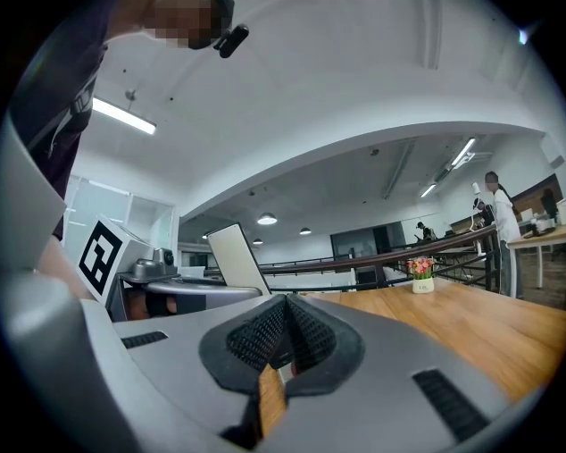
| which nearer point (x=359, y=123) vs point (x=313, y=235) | point (x=359, y=123) |
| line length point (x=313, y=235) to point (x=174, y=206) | 5.67 metres |
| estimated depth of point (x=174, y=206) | 2.59 metres |
